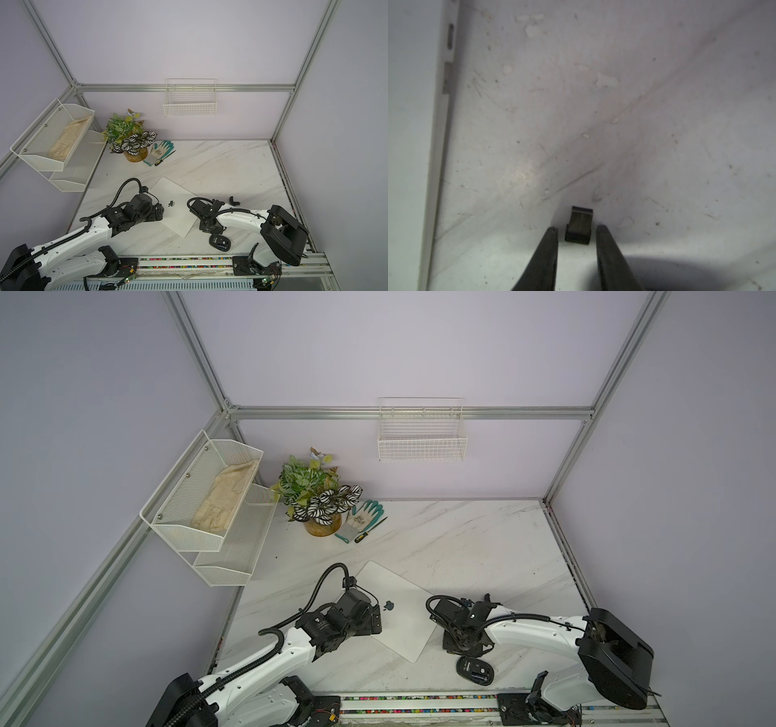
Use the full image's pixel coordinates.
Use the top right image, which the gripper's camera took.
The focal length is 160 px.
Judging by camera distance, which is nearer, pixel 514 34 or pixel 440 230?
pixel 514 34

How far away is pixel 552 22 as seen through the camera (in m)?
0.065

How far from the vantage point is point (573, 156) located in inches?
3.27

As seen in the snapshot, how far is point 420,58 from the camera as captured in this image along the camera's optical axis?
57mm

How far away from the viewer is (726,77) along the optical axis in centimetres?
7.2

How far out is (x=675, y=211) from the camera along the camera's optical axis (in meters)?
0.093

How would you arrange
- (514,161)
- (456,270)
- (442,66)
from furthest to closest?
(456,270) → (514,161) → (442,66)

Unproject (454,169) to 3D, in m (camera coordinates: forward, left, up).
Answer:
(0.085, 0.068, -0.012)

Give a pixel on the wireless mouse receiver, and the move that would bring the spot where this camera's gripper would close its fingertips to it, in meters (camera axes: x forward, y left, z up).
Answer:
(578,224), offset (-0.002, -0.001, 0.006)

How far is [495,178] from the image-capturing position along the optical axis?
87 mm

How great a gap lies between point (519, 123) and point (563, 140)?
2.2 cm

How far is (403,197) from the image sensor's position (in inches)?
3.01

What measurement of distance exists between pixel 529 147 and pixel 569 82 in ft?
0.116

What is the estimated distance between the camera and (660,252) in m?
0.103

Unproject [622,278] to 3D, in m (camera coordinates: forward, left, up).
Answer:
(0.061, -0.015, -0.045)

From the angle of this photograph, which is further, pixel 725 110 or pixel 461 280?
pixel 461 280

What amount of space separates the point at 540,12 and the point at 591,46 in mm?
24

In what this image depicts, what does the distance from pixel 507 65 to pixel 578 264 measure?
11.4 centimetres
